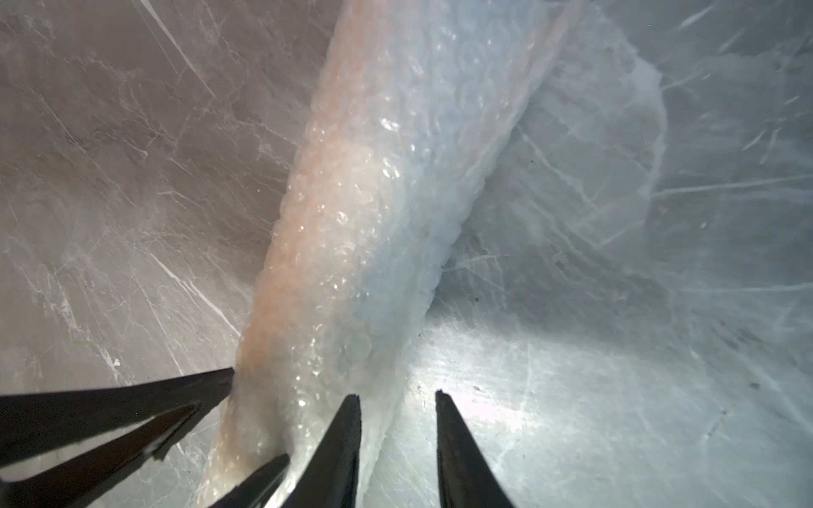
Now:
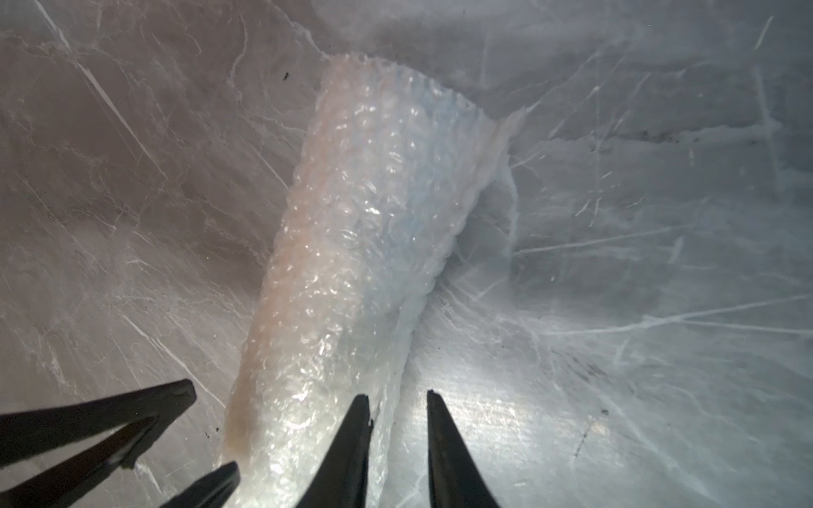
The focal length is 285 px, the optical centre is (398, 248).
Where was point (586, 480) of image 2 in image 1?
[720, 464]
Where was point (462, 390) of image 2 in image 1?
[569, 352]
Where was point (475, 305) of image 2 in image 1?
[597, 254]
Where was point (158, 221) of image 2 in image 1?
[200, 146]
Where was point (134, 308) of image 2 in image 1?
[164, 246]
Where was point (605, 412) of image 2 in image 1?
[755, 385]
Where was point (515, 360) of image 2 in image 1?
[642, 320]
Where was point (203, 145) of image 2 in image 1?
[263, 58]
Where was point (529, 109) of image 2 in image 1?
[695, 17]
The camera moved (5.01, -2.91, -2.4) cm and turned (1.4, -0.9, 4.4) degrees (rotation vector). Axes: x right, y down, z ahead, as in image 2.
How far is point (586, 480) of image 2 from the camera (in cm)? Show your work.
Same point in image 1: (720, 464)
Lens distortion: small, but non-square pixels can throw off triangulation
Depth: about 13.8 cm
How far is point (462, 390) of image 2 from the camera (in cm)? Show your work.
Same point in image 1: (569, 352)
Lens distortion: small, but non-square pixels can throw off triangulation
Depth: about 15.3 cm
